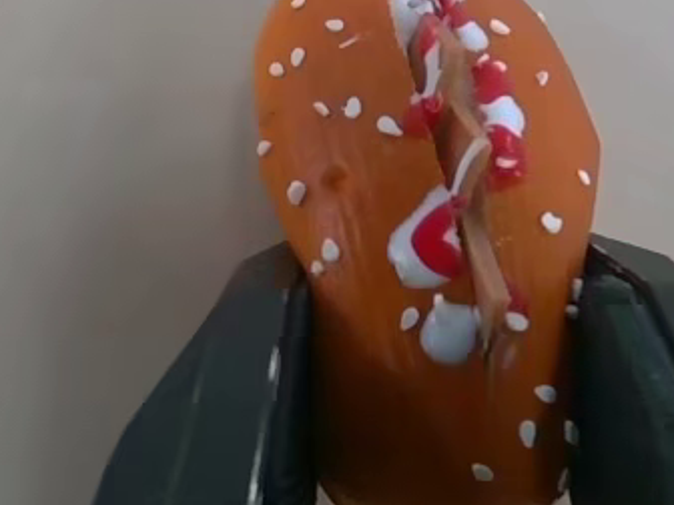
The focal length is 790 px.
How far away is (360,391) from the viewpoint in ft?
0.248

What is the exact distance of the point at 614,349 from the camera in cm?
6.9

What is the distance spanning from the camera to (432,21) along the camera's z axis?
8.2 cm

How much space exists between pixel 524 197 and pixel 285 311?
0.025 meters

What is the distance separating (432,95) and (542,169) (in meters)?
0.013

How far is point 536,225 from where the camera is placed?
0.076 meters

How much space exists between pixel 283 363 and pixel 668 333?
3.3 cm

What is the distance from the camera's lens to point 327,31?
3.39 inches

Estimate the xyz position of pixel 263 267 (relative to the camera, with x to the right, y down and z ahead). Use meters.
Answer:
(-0.008, 0.002, 0.084)

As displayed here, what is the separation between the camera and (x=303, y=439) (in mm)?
75

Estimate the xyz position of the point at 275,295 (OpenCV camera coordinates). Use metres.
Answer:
(-0.006, 0.004, 0.077)

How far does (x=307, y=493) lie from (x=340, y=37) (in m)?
0.047

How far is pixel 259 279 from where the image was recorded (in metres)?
0.081

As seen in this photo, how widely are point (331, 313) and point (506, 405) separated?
1.8 centimetres

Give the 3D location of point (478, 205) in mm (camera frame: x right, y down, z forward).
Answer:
(13, -4, 74)

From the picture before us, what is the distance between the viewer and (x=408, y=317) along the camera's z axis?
0.073 m

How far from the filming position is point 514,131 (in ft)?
0.258
